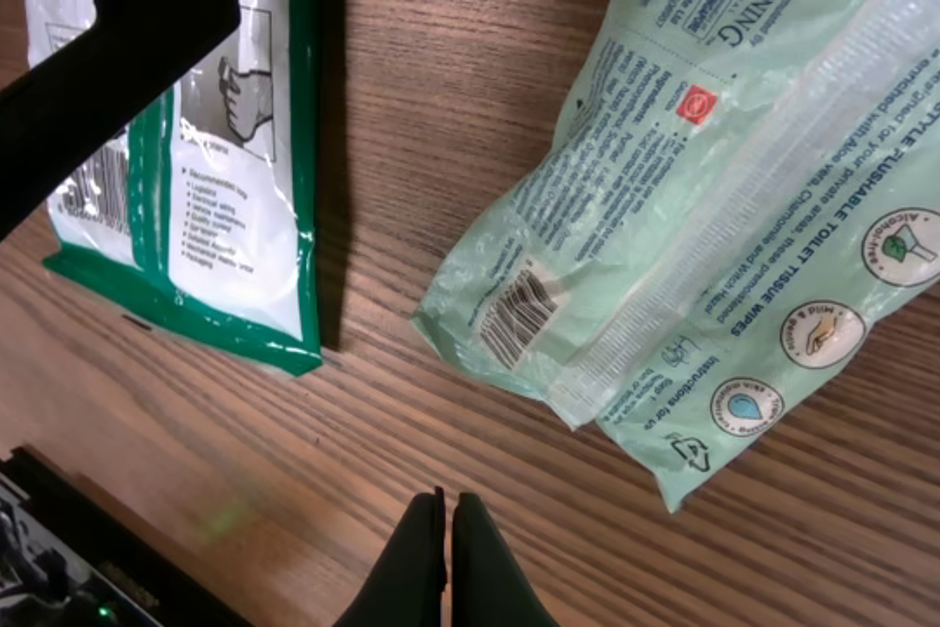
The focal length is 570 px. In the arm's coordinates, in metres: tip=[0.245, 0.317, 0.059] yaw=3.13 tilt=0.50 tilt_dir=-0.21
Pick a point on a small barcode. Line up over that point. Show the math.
Small barcode: at (519, 312)
Where the gripper would land: (540, 403)
Gap right in the picture ≈ -0.006 m
Gap up in the picture ≈ 0.022 m
Picture right, in the arm's axes = (cos(yaw), sin(yaw)) = (cos(3.13), sin(3.13)) = (-1.000, 0.012)
Picture up, in the arm's axes = (-sin(yaw), cos(yaw)) = (-0.012, -1.000)
Move = gap right × picture right + gap up × picture up = -0.006 × (-1.000, 0.012) + 0.022 × (-0.012, -1.000) = (0.006, -0.022) m
New position = tip + move = (0.245, 0.317) + (0.006, -0.022) = (0.251, 0.295) m
Distance to move = √(0.006² + (-0.022)²) = 0.023 m
Lined up before moving (within 0.02 m)? 0.023 ≥ 0.02, so no
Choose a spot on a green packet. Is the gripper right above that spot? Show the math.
Green packet: at (768, 185)
Where the gripper would land: (540, 403)
Gap right in the picture ≈ 0.039 m
Gap up in the picture ≈ 0.052 m
Picture right, in the arm's axes = (cos(yaw), sin(yaw)) = (cos(3.13), sin(3.13)) = (-1.000, 0.012)
Picture up, in the arm's axes = (-sin(yaw), cos(yaw)) = (-0.012, -1.000)
Move = gap right × picture right + gap up × picture up = 0.039 × (-1.000, 0.012) + 0.052 × (-0.012, -1.000) = (-0.040, -0.052) m
New position = tip + move = (0.245, 0.317) + (-0.040, -0.052) = (0.205, 0.265) m
Distance to move = √((-0.040)² + (-0.052)²) = 0.066 m
Lined up (within 0.02 m)? 0.066 ≥ 0.02, so no
